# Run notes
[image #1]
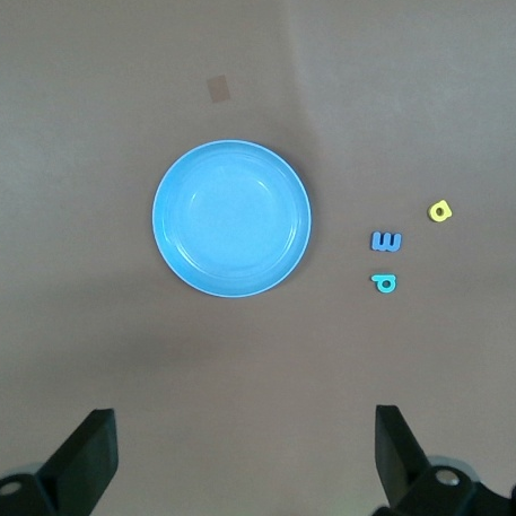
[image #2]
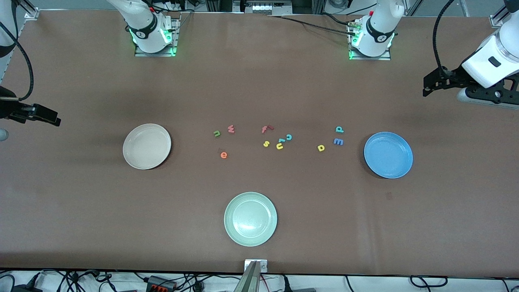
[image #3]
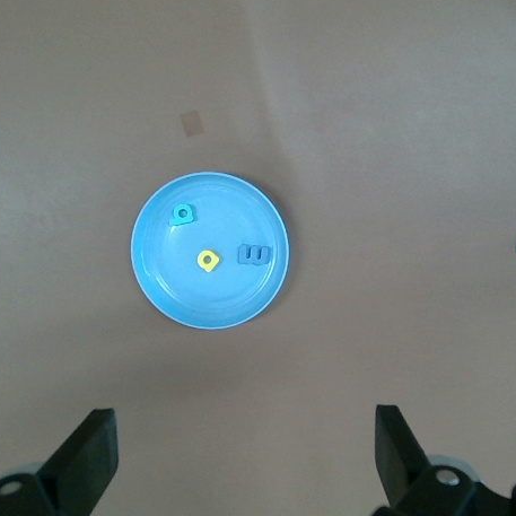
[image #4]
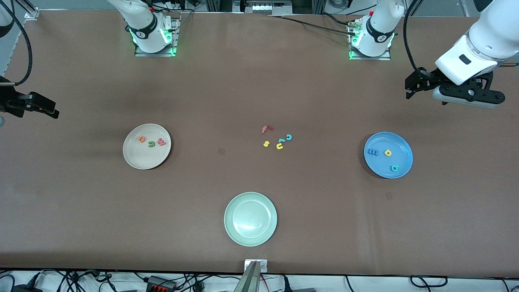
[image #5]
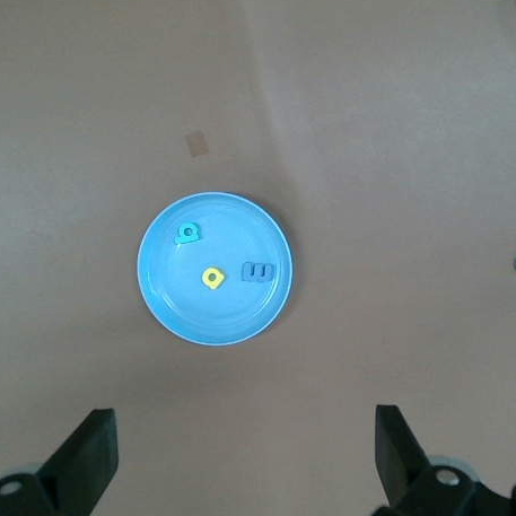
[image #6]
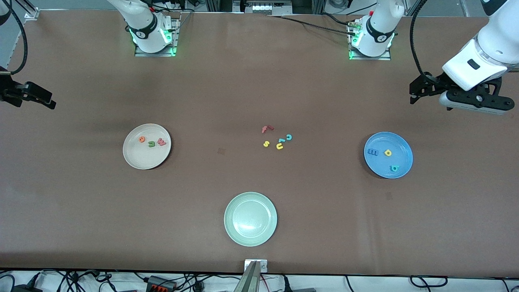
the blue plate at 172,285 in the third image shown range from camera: 22.4 inches
